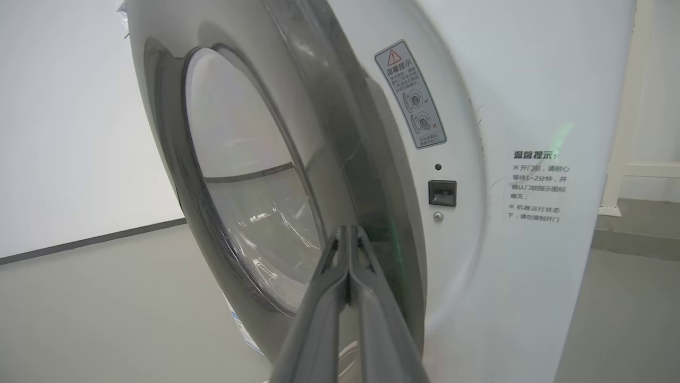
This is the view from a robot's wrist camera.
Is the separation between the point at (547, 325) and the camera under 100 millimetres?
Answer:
No.
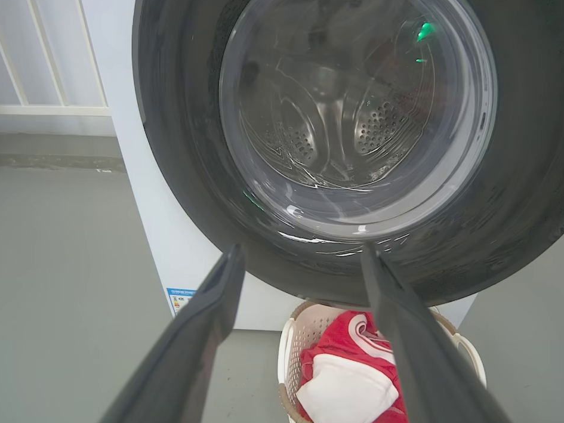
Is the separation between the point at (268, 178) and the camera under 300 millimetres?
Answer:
No.
